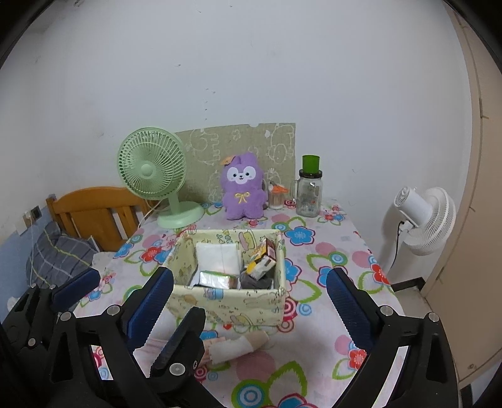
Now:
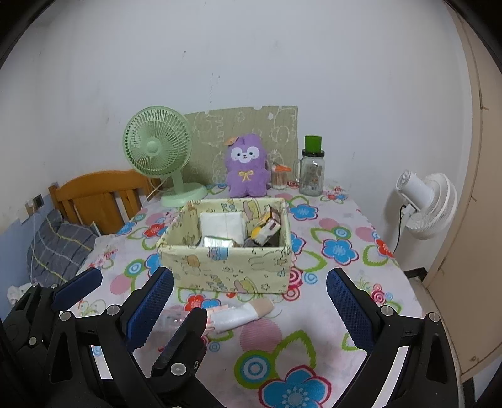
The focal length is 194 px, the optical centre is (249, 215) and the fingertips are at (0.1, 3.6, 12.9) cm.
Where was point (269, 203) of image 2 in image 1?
[265, 234]
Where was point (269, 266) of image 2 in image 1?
[264, 305]
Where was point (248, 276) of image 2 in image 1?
[243, 312]
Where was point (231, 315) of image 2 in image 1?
[228, 347]
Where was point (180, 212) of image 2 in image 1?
[176, 242]
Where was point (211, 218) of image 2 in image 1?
[207, 250]
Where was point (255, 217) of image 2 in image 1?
[251, 248]
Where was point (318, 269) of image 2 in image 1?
[313, 299]
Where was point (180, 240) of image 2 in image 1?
[177, 273]
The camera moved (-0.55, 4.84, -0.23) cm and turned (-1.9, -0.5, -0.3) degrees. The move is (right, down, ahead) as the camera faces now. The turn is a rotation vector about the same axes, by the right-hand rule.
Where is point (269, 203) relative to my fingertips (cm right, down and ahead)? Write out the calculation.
Match in image 1: (265, 234)
Lens distortion: small
Without the rotation = (265, 234) rotated by (1.9, 0.5, 0.3) degrees = (267, 228)
Disparity in y = 228 - 203 = 25 px
Pixels from centre = 228 - 215 = 13 px
Depth = (focal length × move down - pixels from centre × move ahead) / disparity = (194 × 4.84 - 13 × (-0.23)) / 25 = (938.96 - (-2.99)) / 25 = 941.95 / 25 = 37.7 cm
Right of the camera = (x - centre x) × depth / focal length = (269 - 249) × 37.7 / 194 = 3.9 cm
Down from the camera = (y - centre y) × depth / focal length = (203 - 215) × 37.7 / 194 = -2.3 cm
From the fingertips = (right, down, depth) - fingertips = (3.9, -2.3, 37.7) - (0.1, 3.6, 12.9) = (3.8, -5.9, 24.8) cm
Is that point where the fingertips would close? no
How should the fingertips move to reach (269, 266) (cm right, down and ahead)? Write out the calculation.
Match in image 1: (264, 305)
Lens distortion: too large to triangulate
Depth ≈ 25.8 cm
Right of the camera ≈ 2.8 cm
Down from the camera ≈ 7.1 cm
From the fingertips = (right, down, depth) - fingertips = (2.8, 7.1, 25.8) - (0.1, 3.6, 12.9) = (2.7, 3.5, 12.9) cm
Is that point where the fingertips would close? no
